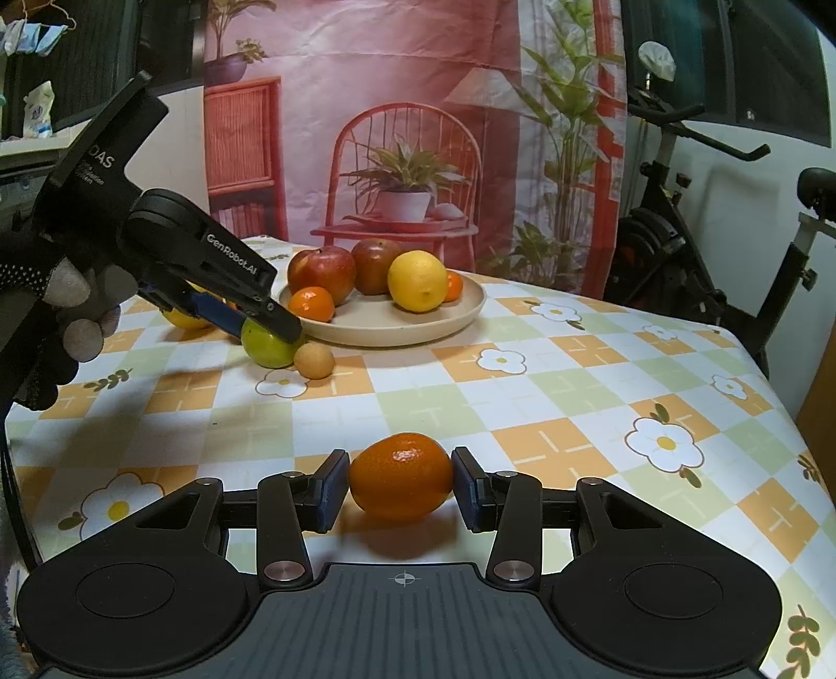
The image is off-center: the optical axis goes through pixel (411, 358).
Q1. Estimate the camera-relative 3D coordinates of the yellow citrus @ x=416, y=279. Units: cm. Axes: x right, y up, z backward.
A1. (1.5, 7.5, -33.5)

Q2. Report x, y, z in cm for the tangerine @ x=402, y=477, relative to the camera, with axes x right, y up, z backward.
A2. (0.1, -3.7, -12.5)

